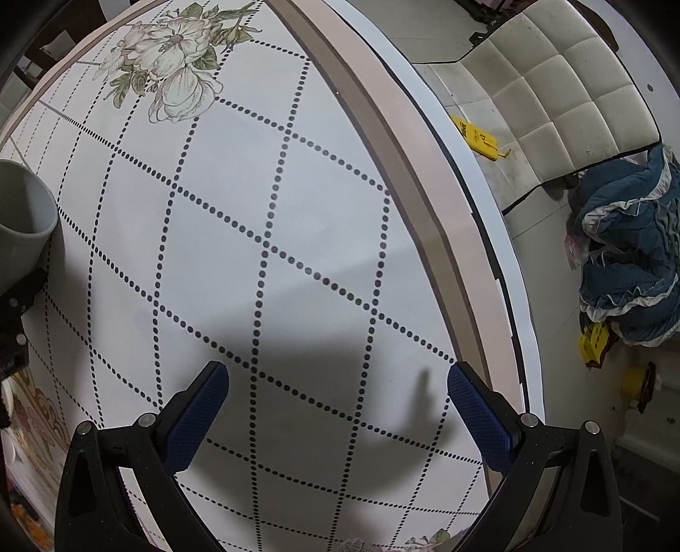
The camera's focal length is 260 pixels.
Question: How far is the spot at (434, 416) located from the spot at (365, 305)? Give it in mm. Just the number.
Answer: 82

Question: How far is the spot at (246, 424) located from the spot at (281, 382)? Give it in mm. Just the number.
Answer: 33

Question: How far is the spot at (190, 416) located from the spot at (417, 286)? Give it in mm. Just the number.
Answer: 113

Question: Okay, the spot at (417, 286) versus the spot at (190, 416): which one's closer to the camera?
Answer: spot at (190, 416)

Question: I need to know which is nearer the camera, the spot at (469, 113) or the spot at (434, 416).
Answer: spot at (434, 416)

